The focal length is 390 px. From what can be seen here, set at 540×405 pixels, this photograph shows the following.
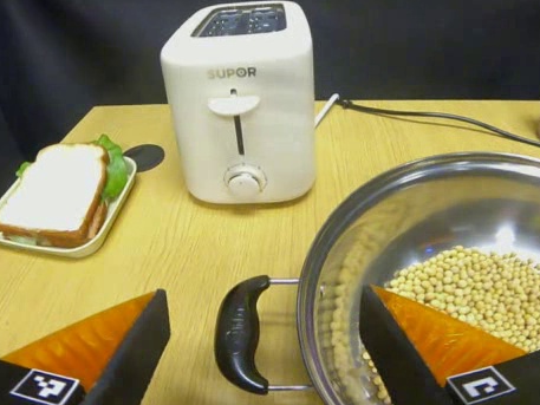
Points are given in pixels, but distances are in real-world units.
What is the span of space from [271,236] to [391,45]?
0.413 m

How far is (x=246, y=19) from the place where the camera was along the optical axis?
0.314 metres

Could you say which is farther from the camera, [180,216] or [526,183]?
[180,216]

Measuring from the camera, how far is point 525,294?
0.220 meters

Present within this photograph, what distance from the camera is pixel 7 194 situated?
0.304 metres

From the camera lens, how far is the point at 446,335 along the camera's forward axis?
0.113 m

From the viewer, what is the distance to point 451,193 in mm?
252

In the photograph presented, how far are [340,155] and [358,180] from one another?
0.154 ft

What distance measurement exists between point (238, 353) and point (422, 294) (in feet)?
0.459

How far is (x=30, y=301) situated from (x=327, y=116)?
395mm

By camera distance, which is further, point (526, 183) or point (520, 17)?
point (520, 17)

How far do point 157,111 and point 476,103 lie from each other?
1.442ft

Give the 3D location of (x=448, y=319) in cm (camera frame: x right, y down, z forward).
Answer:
(6.5, 5.2, 12.3)

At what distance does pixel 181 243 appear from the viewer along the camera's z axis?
0.299 meters

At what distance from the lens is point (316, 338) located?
165 mm

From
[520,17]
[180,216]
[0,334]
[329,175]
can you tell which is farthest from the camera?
[520,17]

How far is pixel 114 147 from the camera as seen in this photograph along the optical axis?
0.354 m

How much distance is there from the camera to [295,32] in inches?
10.41

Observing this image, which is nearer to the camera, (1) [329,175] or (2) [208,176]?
(2) [208,176]

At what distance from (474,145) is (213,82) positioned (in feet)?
1.008

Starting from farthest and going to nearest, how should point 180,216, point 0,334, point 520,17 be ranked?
point 520,17, point 180,216, point 0,334

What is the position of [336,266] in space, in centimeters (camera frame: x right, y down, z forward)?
(3.7, 4.2, 20.9)

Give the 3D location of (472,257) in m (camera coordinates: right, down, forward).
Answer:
(0.149, 0.053, 0.252)
